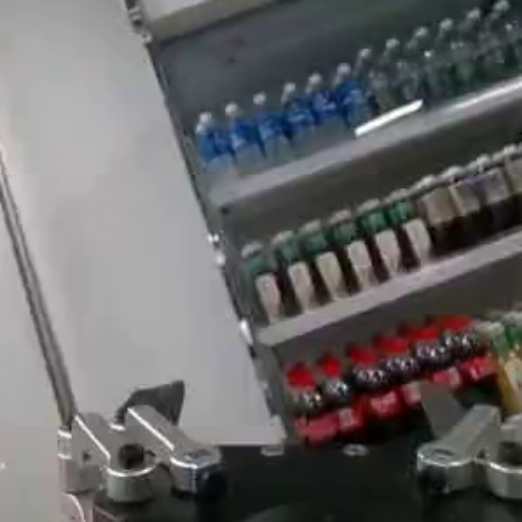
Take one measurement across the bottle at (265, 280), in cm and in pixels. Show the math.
Actual span ≈ 18.3 cm
Edges: (248, 243), (282, 316)
Span in the image = sqrt((282 - 248)^2 + (316 - 243)^2) = 81 px
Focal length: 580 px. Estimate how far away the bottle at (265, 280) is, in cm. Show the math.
Distance = focal length * actual span / span in the image = 580 * 18.3 / 81 = 131.0 cm
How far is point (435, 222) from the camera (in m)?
1.318
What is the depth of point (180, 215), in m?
1.885
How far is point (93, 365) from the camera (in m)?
1.824
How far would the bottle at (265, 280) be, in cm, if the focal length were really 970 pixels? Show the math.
Distance = focal length * actual span / span in the image = 970 * 18.3 / 81 = 219.1 cm
